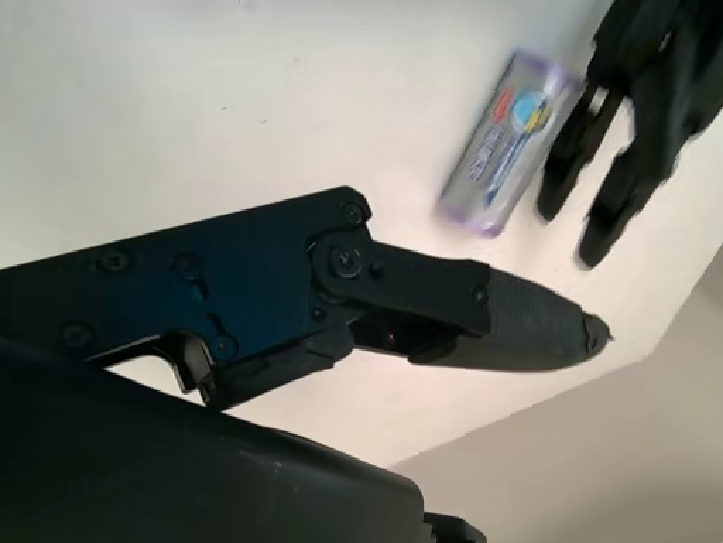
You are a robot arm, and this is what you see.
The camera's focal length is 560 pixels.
[request] Determine whether the purple packet is narrower than 7.3cm.
[reply] yes
